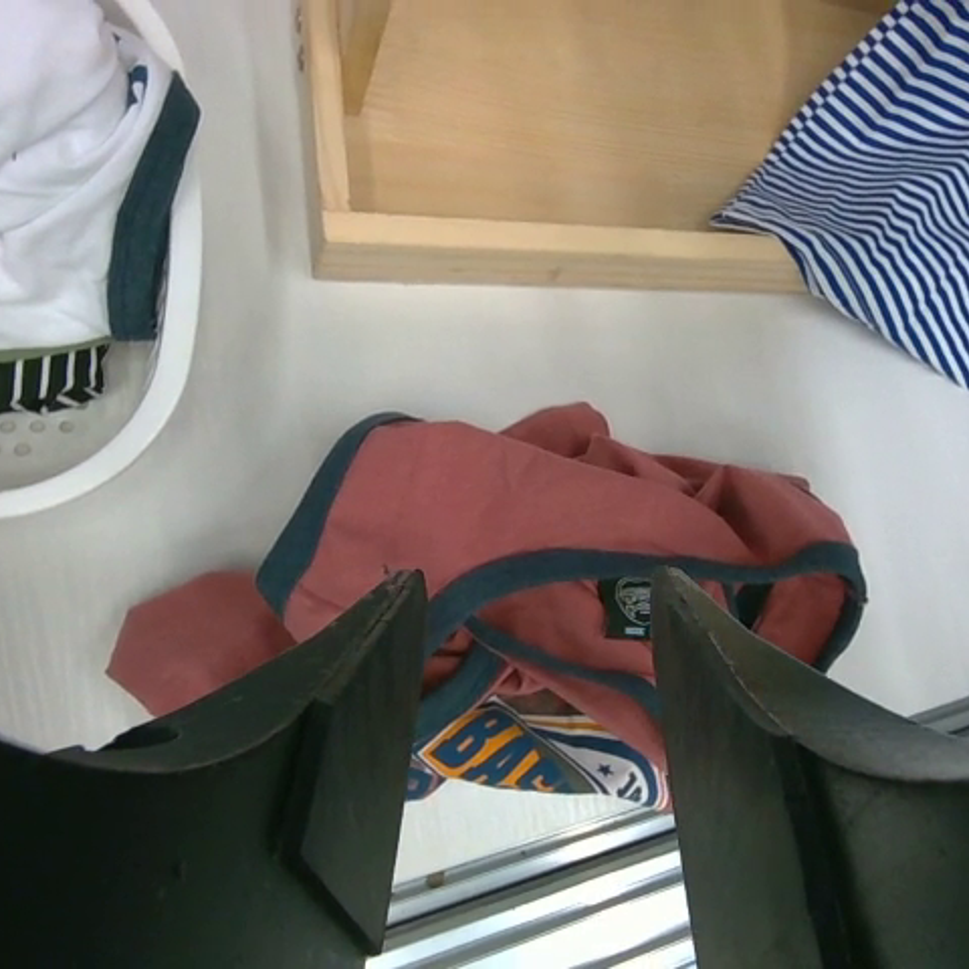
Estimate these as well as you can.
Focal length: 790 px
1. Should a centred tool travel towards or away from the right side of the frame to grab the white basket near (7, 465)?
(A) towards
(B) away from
B
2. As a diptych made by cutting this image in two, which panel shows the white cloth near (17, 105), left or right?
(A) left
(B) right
A
